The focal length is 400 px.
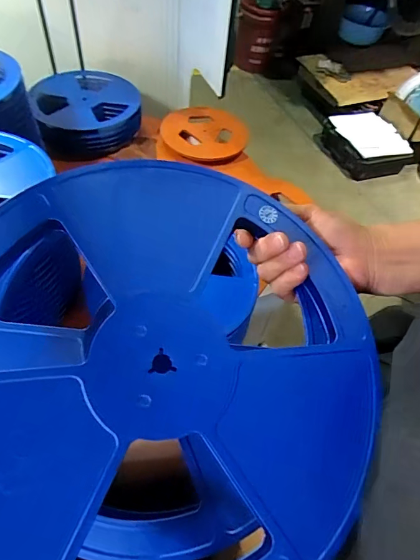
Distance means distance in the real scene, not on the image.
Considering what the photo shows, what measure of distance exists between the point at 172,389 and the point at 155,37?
1.391 metres

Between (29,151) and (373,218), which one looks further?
(373,218)

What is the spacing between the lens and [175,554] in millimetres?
290

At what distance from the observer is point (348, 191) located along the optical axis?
6.681 feet

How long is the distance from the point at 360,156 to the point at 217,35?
97.9cm

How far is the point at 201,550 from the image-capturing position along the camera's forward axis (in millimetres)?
289

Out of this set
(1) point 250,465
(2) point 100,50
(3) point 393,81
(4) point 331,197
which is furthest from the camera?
(3) point 393,81

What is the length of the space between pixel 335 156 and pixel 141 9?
3.959 ft

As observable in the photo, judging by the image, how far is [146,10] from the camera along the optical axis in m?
1.244

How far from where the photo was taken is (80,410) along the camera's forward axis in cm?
25.8

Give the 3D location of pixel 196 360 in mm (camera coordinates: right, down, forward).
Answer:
(-9, 57, 280)

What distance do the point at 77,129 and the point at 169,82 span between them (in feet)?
1.822

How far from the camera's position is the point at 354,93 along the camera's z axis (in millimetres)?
2253

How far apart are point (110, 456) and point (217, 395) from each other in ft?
0.258

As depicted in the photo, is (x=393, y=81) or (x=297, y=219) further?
(x=393, y=81)

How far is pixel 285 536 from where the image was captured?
10.00 inches

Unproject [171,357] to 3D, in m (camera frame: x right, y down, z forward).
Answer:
(-0.027, 0.054, 0.279)

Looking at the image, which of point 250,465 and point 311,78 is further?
point 311,78

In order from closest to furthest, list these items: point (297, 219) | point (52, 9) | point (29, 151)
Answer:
point (297, 219)
point (29, 151)
point (52, 9)

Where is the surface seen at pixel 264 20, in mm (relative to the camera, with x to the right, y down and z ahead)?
(338, -1606, 2463)

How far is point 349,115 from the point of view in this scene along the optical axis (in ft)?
6.963

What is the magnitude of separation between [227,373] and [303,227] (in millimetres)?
138

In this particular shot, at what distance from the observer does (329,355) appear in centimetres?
30.1
